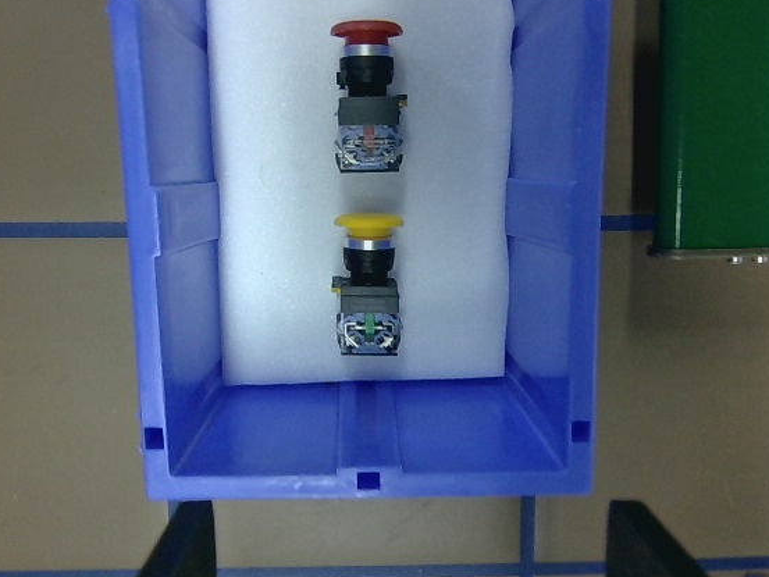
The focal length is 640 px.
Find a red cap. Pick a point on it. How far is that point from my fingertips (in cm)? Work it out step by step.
Where the fingertips would meet: pixel (416, 513), depth ≈ 16.0 cm
Red cap: pixel (358, 32), depth ≈ 33.0 cm
Ahead = object depth − fingertip depth = 33.0 − 16.0 = 17.0 cm
Right of the fingertips ≈ -1.7 cm
Down from the fingertips ≈ -18.5 cm
Straight-line distance = √(ahead² + right² + down²) = √(17.0² + (-1.7)² + (-18.5)²) = 25.2 cm
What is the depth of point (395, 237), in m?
0.381
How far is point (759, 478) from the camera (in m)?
0.443
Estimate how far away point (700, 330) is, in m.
0.425
